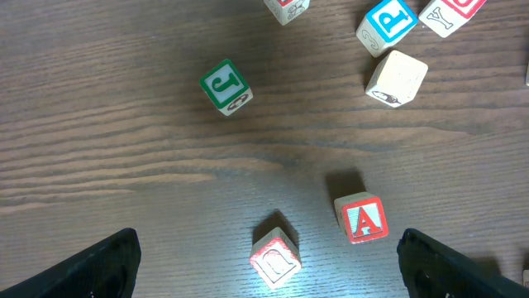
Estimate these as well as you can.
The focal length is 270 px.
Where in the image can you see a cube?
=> 362,219
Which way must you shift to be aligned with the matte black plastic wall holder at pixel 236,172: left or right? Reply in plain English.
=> I can't see the matte black plastic wall holder here.
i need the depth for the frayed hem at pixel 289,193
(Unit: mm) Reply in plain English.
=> I don't see any frayed hem in this image.
